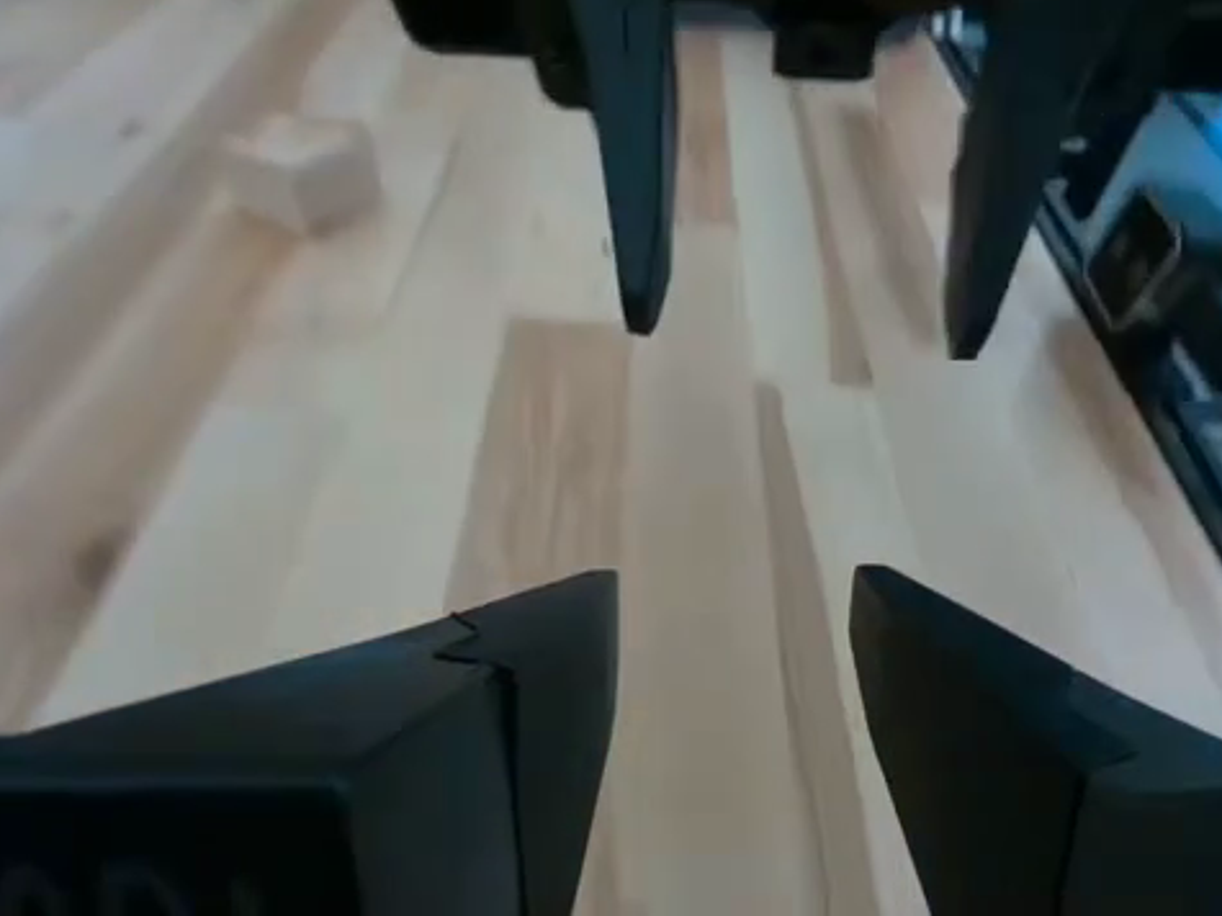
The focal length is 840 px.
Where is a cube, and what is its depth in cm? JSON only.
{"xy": [302, 178], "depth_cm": 32.0}
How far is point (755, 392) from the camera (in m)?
0.295
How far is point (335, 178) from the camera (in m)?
0.335
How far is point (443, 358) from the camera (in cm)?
29.2
